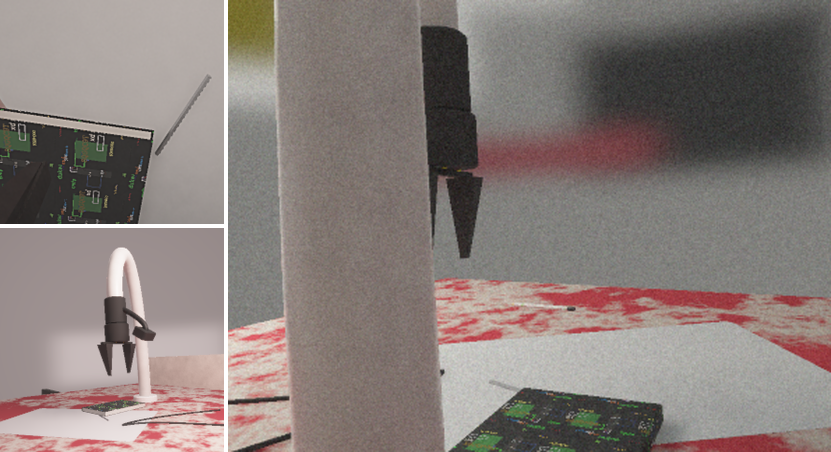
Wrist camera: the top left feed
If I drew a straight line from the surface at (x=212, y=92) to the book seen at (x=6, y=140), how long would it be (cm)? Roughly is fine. 15 centimetres
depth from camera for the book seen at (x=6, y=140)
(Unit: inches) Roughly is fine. 11 inches
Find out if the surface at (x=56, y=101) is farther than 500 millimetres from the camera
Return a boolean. false
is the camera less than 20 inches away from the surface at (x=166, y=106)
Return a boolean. true
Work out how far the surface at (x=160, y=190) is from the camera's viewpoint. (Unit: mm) 291 millimetres
